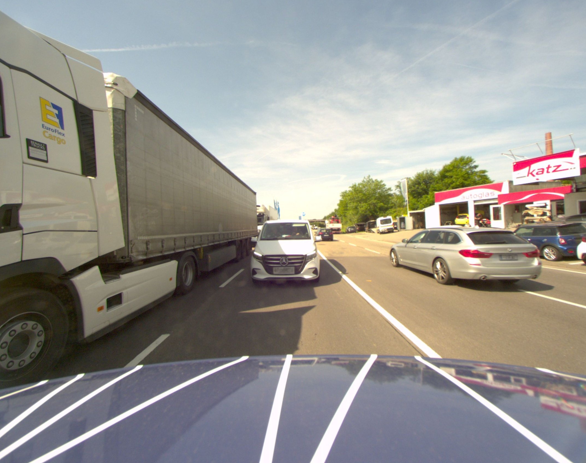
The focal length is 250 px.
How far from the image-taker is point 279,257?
6.41 meters

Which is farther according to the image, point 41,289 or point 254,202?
point 254,202

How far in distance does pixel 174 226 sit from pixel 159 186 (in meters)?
0.90

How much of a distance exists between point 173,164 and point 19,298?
3.54 meters

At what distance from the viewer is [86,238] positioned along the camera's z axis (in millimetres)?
3147

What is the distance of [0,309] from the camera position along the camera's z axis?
2.27 m

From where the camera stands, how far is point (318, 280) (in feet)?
25.5

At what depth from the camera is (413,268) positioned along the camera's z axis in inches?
310

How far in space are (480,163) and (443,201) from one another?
13234mm

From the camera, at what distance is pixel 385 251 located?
53.9 ft

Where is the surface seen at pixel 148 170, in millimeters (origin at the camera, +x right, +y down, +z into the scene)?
(-2648, -1115, 4543)

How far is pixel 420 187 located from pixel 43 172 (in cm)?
5065

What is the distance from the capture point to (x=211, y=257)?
8055 mm

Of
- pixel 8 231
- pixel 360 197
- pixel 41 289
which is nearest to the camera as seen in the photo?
pixel 8 231

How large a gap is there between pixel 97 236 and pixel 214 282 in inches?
194

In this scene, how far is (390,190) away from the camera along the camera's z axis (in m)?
56.1

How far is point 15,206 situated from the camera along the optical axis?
7.68ft

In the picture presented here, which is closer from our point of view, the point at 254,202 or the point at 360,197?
the point at 254,202

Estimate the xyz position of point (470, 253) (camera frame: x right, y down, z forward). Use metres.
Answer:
(3.87, 0.49, 5.52)

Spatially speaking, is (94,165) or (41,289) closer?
(41,289)

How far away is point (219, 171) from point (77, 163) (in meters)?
5.89

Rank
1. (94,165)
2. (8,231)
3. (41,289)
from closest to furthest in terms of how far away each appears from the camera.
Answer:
1. (8,231)
2. (41,289)
3. (94,165)

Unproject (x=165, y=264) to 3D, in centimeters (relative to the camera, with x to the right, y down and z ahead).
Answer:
(-279, 73, 545)
